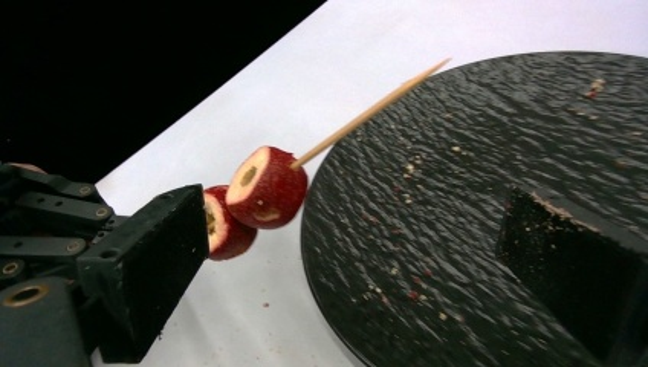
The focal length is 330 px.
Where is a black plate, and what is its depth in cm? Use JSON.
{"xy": [498, 126], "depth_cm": 19.7}
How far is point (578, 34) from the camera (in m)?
0.235
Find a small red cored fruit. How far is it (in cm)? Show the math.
Pixel: (266, 193)
Edges: (250, 224), (286, 152)
Span in pixels = sqrt((286 - 250)**2 + (224 - 152)**2) = 80 px
Real span ~ 3.0 cm
Depth = focal length * real span / span in pixels = 330 * 3.0 / 80 = 12.4 cm
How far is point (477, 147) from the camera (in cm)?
19.5
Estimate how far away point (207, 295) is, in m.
0.227
